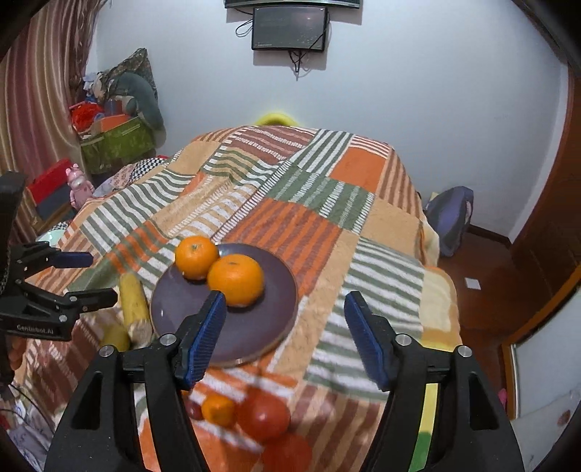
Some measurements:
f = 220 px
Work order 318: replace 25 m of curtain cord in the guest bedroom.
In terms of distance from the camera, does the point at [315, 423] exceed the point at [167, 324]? no
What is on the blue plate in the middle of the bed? The plate is dark purple-grey, not blue; it holds two orange fruits.
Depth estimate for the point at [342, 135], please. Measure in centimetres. 62.5
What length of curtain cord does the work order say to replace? 25 m
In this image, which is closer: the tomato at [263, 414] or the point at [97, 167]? tomato at [263, 414]
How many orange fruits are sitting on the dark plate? Two oranges
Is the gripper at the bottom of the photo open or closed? Open
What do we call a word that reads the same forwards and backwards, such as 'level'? A word that reads the same in both directions is called a palindrome.
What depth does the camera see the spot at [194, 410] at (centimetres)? 15.9
